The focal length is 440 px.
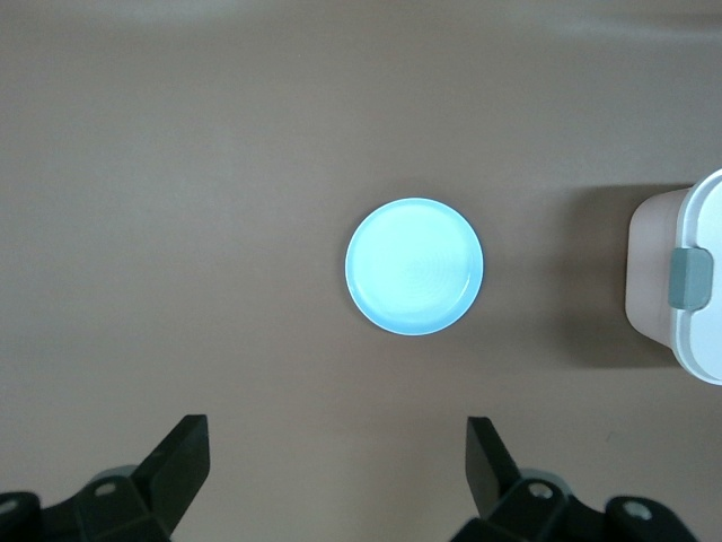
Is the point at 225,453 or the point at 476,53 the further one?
the point at 225,453

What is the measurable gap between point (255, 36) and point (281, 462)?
595mm

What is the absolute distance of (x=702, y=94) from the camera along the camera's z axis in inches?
23.07

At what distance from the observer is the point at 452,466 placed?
64.3cm

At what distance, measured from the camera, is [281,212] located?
1.972ft

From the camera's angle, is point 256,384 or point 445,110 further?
point 256,384

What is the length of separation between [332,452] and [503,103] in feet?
1.793

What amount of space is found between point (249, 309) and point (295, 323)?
0.066m

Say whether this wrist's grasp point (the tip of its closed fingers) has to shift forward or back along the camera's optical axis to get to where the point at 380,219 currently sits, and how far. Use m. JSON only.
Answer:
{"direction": "forward", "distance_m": 0.432}

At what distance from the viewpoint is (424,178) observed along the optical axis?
597mm

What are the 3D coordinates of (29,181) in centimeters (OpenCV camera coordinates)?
(-45.9, -13.0, 59.4)

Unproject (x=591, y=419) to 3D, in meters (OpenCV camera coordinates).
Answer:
(0.333, 0.211, 0.637)

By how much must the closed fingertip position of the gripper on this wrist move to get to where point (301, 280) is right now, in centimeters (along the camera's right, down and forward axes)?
(-7.7, -5.6, 44.7)

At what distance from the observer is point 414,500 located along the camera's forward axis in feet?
2.130

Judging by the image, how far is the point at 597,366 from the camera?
628 millimetres

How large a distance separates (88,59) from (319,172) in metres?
0.340

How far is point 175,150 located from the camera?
59.1cm

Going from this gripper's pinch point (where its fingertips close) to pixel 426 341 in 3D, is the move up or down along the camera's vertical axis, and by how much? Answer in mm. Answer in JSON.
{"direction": "down", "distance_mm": 31}

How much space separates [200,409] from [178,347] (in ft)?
0.315

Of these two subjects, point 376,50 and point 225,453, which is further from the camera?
point 225,453

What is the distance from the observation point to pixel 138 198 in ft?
1.960

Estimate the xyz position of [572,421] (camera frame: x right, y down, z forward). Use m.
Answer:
(0.305, 0.214, 0.637)

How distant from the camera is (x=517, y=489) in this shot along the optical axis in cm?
10.7

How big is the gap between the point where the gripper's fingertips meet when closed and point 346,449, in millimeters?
513

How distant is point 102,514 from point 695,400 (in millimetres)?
776
